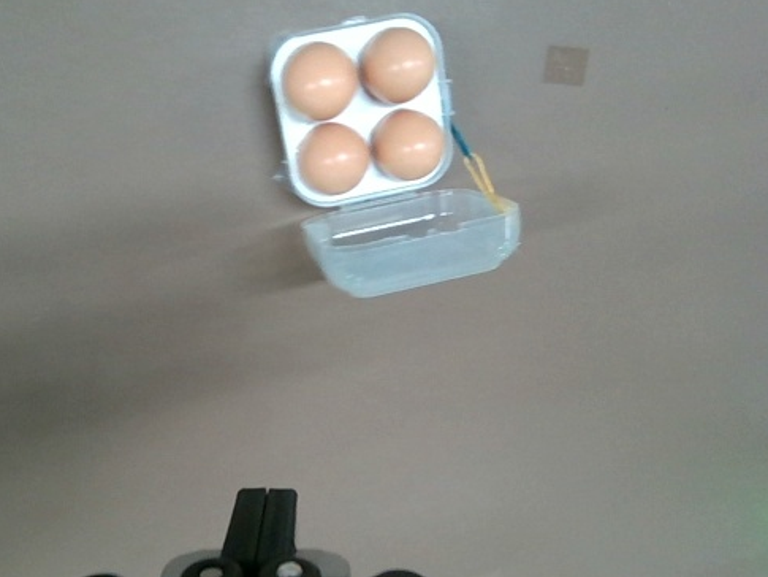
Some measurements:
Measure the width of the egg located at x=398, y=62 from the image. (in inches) Maybe 1.6 in.
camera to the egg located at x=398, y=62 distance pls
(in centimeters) It's roughly 33.7 cm from the lens.
